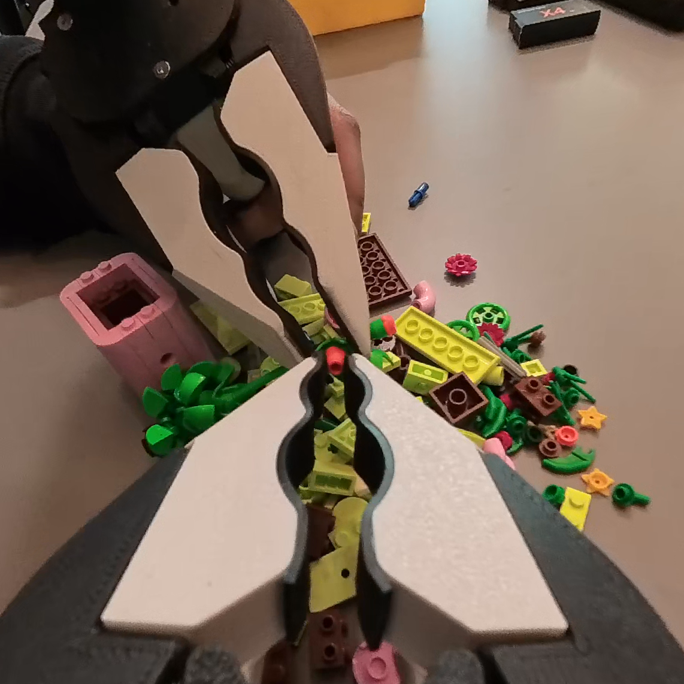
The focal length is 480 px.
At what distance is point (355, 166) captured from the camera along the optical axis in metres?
0.20

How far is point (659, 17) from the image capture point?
15.00 inches

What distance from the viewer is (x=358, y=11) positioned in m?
0.44

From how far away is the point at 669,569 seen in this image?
0.486 ft

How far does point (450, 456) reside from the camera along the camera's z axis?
92 millimetres

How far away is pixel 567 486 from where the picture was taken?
170mm

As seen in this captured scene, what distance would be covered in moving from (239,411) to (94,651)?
5.4 centimetres

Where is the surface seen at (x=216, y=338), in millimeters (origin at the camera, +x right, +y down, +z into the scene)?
(-58, 1, 225)

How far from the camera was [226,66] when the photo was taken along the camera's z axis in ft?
0.56

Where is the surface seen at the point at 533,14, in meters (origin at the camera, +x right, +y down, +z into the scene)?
(0.143, -0.238, 0.396)

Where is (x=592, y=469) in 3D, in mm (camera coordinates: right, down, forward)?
(92, 49, 173)

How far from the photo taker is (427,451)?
93mm

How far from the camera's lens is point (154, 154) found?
0.561 ft
